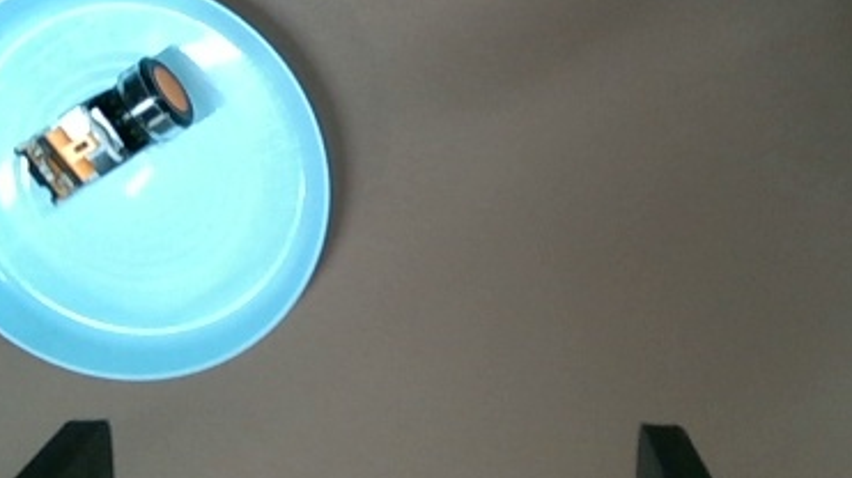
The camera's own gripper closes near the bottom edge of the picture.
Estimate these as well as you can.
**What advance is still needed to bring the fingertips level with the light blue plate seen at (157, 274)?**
Still 24.6 cm.

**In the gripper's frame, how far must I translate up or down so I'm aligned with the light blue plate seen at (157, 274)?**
It's 2.3 cm down in the gripper's frame.

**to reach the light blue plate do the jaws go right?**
no

